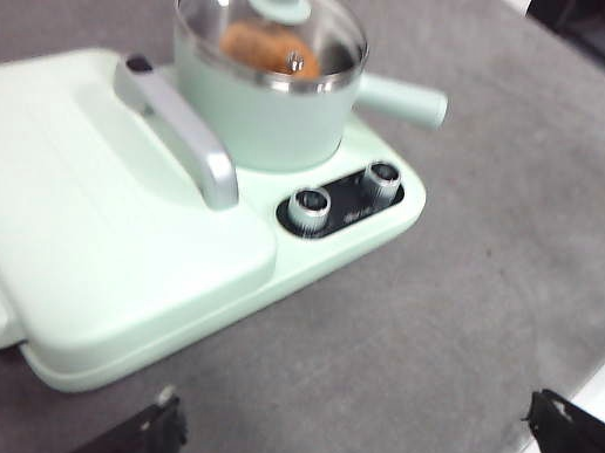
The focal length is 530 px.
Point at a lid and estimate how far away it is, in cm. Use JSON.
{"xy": [286, 46], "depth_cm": 43.1}
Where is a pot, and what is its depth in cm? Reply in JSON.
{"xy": [276, 108], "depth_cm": 40.5}
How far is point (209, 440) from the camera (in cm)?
36.9
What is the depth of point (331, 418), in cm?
40.3
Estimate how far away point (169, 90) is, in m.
0.378
